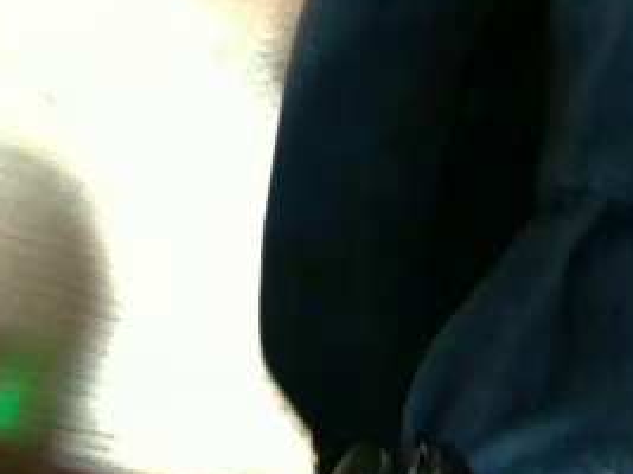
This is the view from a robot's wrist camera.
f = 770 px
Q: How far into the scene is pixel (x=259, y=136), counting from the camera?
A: 210 millimetres.
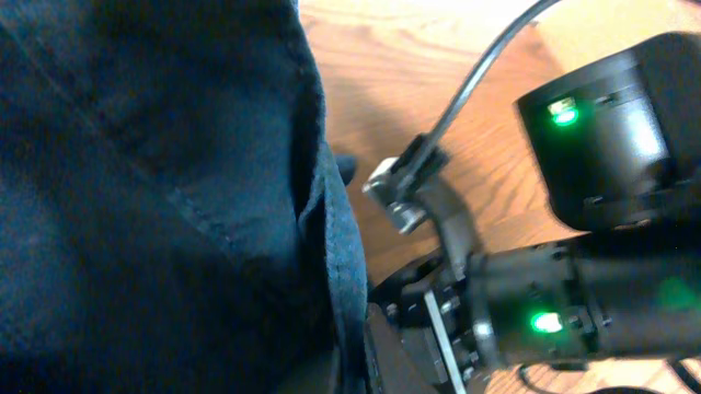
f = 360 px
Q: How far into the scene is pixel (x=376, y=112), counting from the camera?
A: 381 millimetres.
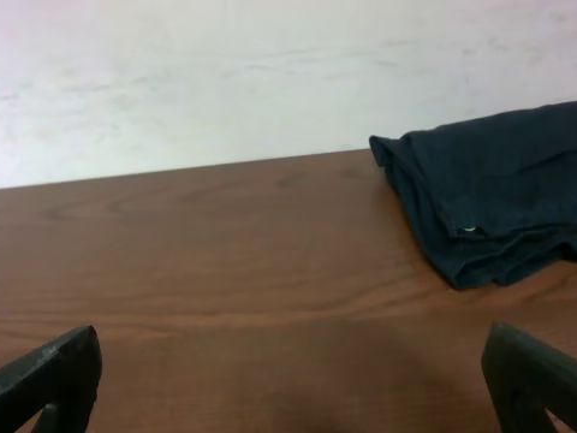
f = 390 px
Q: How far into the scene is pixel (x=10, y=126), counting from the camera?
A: 590 millimetres.
